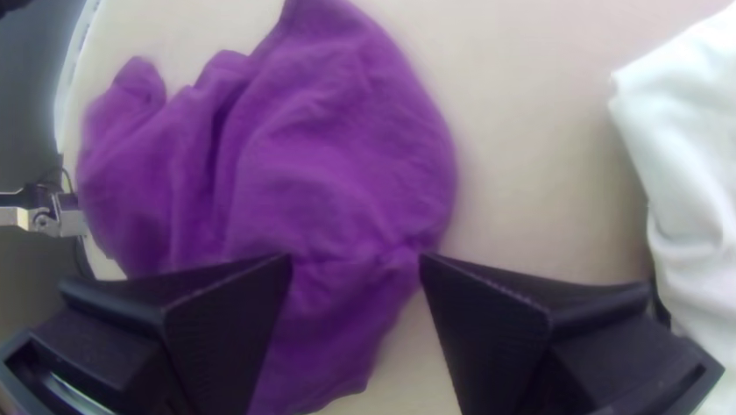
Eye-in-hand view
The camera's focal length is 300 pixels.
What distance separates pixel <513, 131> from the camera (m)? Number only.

0.138

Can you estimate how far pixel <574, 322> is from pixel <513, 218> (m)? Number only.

0.110

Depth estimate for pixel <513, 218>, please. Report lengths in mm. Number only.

143

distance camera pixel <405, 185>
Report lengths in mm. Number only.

130

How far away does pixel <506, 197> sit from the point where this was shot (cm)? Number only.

14.3

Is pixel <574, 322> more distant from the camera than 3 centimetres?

yes

